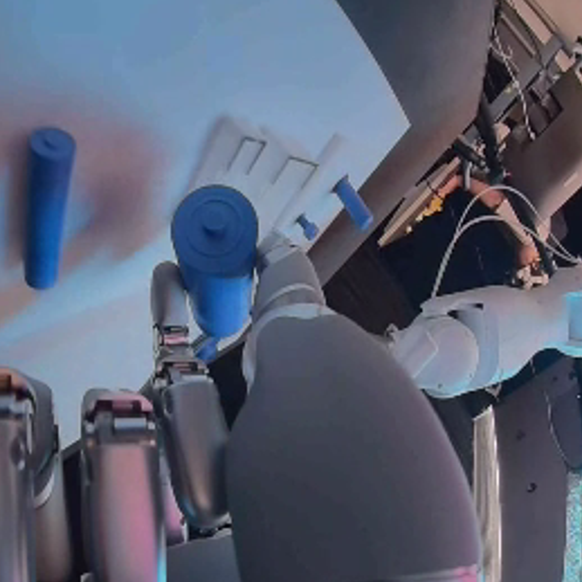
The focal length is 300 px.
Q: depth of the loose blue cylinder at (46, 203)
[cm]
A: 7.1
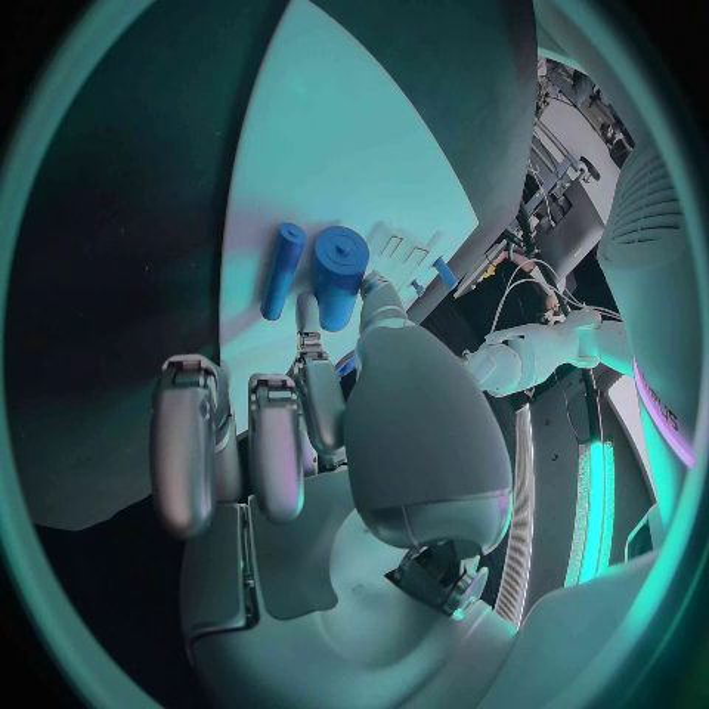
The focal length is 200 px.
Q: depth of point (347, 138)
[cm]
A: 7.3
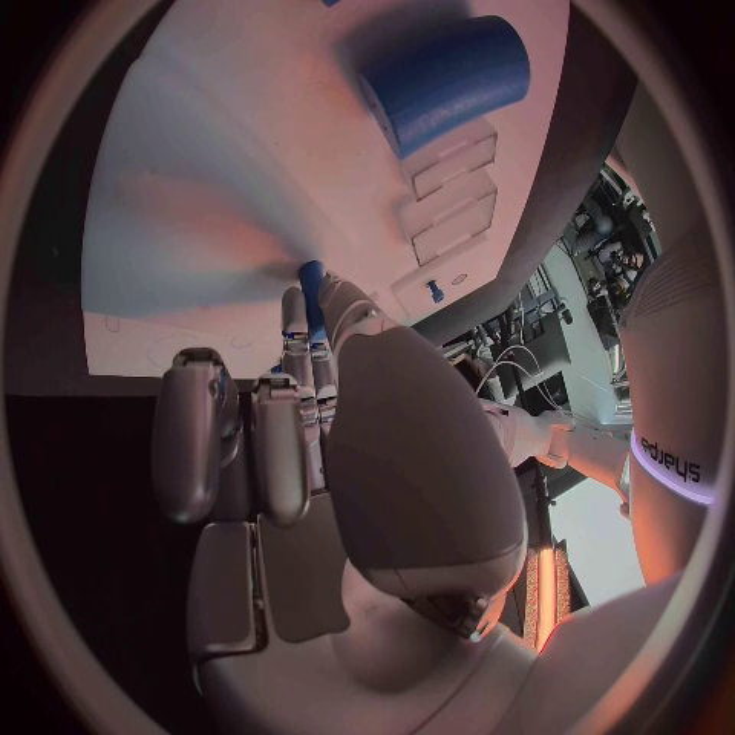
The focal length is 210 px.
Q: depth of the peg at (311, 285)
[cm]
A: 13.0
